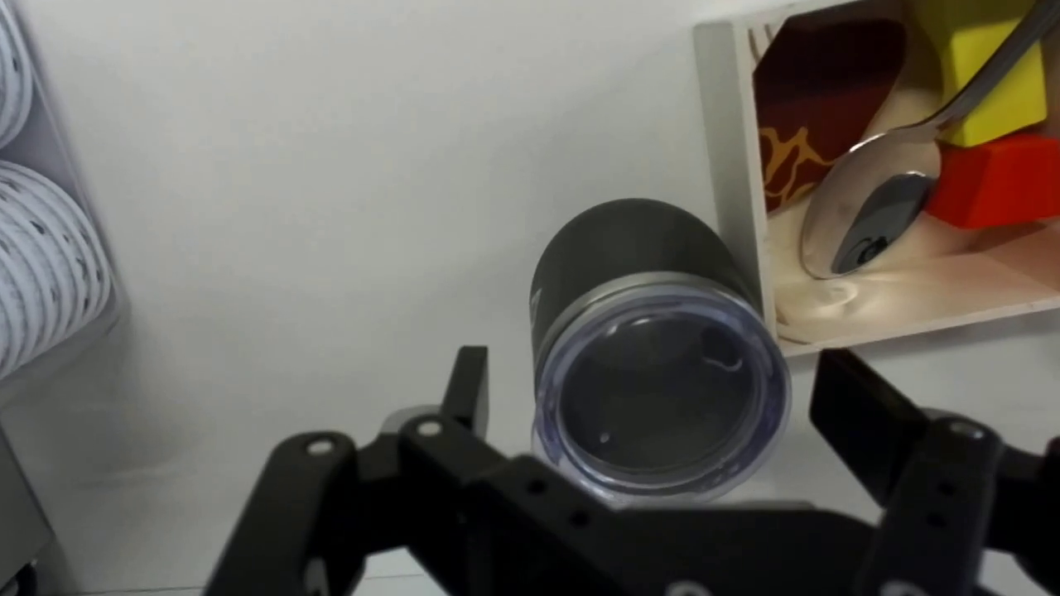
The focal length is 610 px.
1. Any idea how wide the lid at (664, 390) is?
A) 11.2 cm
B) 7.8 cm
B
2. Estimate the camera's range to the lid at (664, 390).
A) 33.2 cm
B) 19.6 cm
B
